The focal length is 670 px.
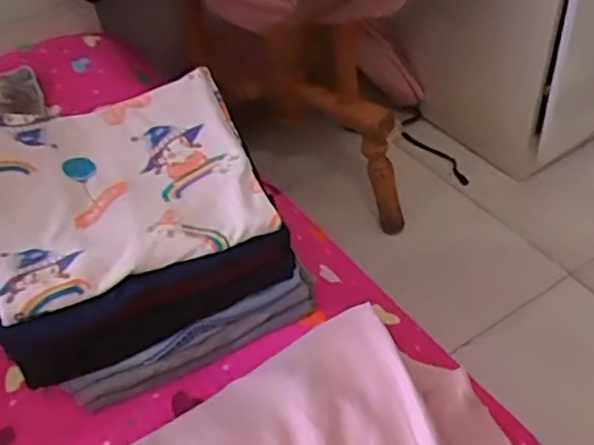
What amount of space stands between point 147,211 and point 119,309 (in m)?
0.086

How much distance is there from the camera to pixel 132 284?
0.545 metres

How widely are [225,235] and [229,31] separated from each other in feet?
2.463

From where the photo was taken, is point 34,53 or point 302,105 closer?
point 34,53

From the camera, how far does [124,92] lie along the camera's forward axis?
1030mm

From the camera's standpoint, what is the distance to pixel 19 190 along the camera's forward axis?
1.893 ft

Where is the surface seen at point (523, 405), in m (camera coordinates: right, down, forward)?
(0.385, 0.313, 1.141)

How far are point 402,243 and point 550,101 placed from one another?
36.3cm

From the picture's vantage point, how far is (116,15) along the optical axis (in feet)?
3.648

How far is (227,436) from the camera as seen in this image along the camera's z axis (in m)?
0.541

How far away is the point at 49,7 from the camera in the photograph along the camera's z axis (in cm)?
112.1

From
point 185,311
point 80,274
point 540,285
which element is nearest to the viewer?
point 80,274

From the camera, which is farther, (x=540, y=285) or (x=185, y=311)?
(x=540, y=285)

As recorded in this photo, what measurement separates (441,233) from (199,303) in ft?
2.612

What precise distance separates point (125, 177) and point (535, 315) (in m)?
0.821

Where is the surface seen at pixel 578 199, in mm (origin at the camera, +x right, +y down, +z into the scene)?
(559, -46, 1340)

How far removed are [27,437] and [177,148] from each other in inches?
11.82

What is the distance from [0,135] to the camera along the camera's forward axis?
1.940 feet

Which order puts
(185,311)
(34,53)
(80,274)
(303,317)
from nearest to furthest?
(80,274)
(185,311)
(303,317)
(34,53)

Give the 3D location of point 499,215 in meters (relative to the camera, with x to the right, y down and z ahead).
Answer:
(0.404, -0.015, 1.344)

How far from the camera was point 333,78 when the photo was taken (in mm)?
1475

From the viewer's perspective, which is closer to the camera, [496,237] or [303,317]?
[303,317]

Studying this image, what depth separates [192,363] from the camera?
2.084 ft
